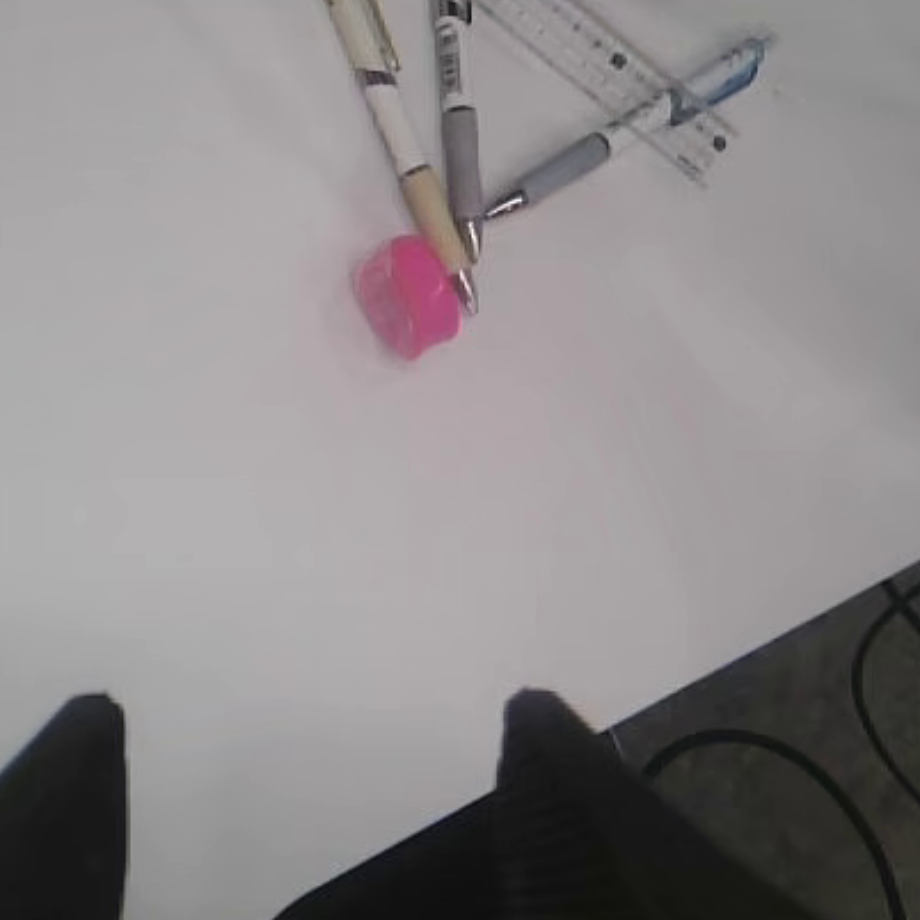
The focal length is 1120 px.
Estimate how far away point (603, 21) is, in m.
0.430
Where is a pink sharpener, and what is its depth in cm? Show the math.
Pixel: (401, 284)
Edges: (381, 249), (435, 344)
Apparent span = sqrt((435 - 381)^2 + (344 - 249)^2) = 109 px
Actual span ≈ 3.6 cm
Distance from the camera = focal length * actual span / apparent span = 1120 * 3.6 / 109 = 37.0 cm
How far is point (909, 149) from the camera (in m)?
0.459
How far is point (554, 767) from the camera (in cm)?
9.9
